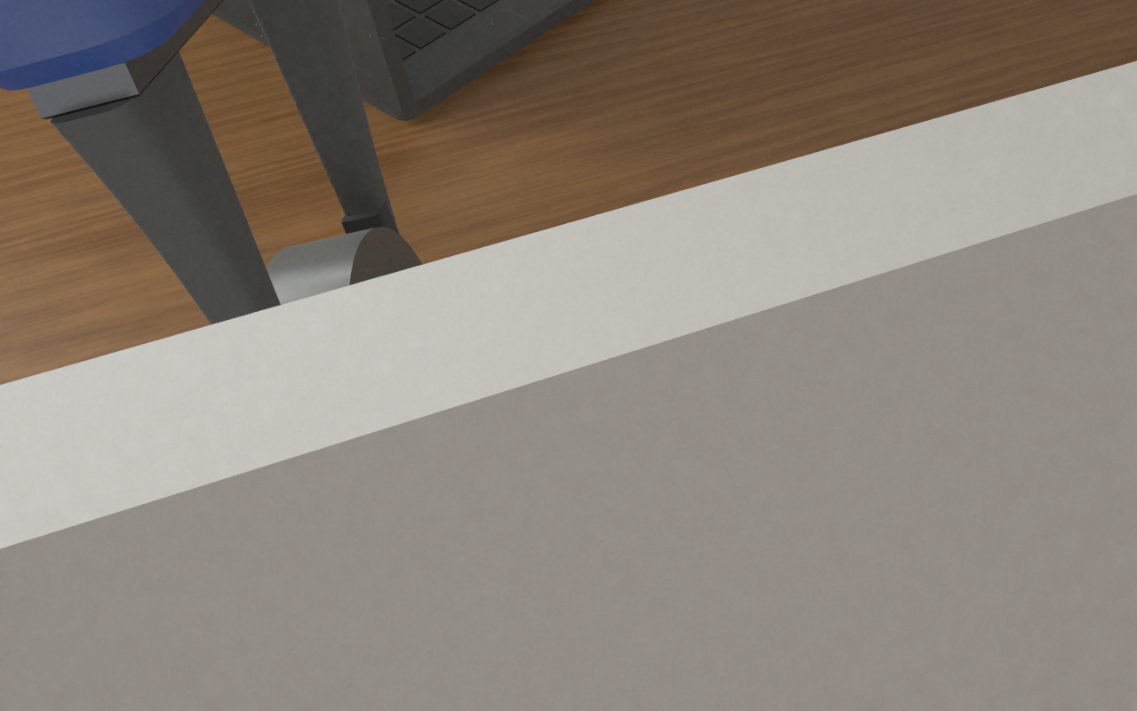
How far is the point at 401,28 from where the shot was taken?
743 mm

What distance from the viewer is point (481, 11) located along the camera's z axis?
2.467ft

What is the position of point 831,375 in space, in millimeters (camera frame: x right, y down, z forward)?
(28, 2, 180)

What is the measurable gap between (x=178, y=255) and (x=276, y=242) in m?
0.40

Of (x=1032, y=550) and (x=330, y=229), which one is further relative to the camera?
(x=330, y=229)

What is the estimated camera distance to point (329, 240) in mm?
321

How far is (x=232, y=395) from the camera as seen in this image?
0.16 m

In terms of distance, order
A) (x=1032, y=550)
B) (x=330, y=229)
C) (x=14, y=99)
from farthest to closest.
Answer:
1. (x=14, y=99)
2. (x=330, y=229)
3. (x=1032, y=550)

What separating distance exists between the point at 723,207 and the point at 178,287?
1.616 feet

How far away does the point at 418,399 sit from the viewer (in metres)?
0.16

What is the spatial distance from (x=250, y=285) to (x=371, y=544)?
0.12 meters

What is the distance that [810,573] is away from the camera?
0.21 metres

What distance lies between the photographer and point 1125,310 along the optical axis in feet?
0.64

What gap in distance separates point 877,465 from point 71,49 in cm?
12.6

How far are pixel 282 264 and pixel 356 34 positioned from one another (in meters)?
0.38

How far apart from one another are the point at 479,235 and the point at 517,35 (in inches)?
4.88

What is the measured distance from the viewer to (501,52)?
739 mm

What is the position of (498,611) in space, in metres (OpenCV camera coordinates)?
(-0.008, 0.028, 0.184)

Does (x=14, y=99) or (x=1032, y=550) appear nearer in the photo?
(x=1032, y=550)

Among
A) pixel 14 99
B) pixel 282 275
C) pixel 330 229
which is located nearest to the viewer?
pixel 282 275

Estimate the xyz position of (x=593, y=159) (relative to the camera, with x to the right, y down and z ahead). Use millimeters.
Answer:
(11, -82, 698)

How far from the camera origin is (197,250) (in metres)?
0.27
